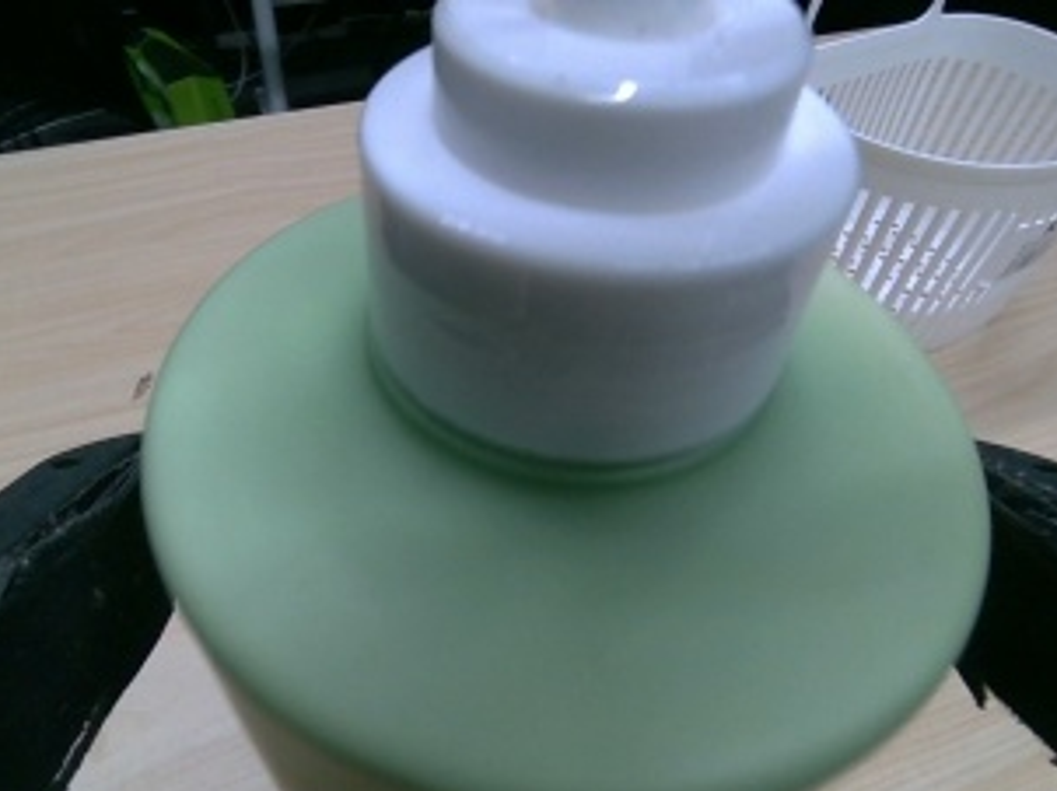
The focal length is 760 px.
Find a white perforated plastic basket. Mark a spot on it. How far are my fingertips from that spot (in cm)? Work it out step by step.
Where the fingertips would meet: pixel (537, 470), depth ≈ 11.4 cm
White perforated plastic basket: pixel (995, 113), depth ≈ 36.4 cm
Ahead = object depth - fingertip depth = 36.4 - 11.4 = 25.0 cm
Right of the fingertips ≈ 24.3 cm
Down from the fingertips ≈ -15.6 cm
Total distance = √(ahead² + right² + down²) = √(25.0² + 24.3² + (-15.6)²) = 38.2 cm
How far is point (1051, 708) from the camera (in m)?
0.070
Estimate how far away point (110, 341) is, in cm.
34.1
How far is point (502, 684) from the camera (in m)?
0.054
